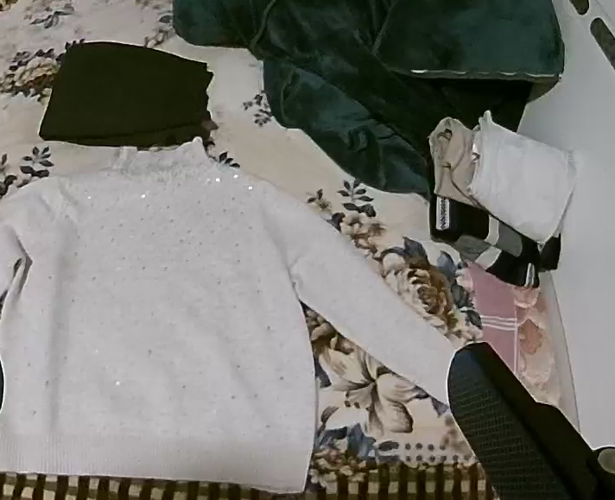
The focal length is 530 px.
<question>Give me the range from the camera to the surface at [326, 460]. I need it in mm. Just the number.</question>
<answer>634</answer>
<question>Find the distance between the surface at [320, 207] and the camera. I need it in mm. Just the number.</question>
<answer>851</answer>
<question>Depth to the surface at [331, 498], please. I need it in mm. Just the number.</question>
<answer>608</answer>
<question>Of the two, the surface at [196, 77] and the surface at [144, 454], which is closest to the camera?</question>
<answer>surface at [144, 454]</answer>
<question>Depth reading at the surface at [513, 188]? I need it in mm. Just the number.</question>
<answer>837</answer>
